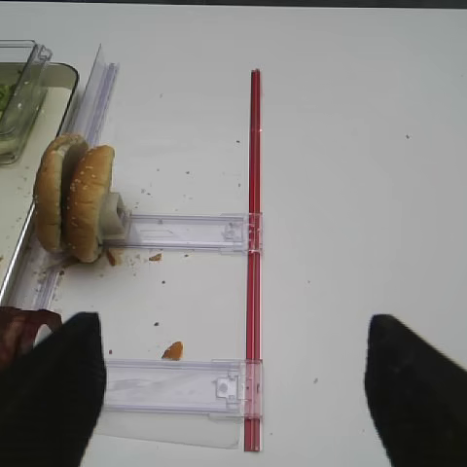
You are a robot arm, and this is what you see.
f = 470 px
**Question:** If this photo were flipped top-to-bottom, on which side of centre would the plain sesame bun at (x=89, y=189) be: right or left?
**Answer:** Left

**Question:** If a plan requires the unpatched bun at (x=63, y=153) to be right of the gripper in the camera view, is that requirement met?
**Answer:** No

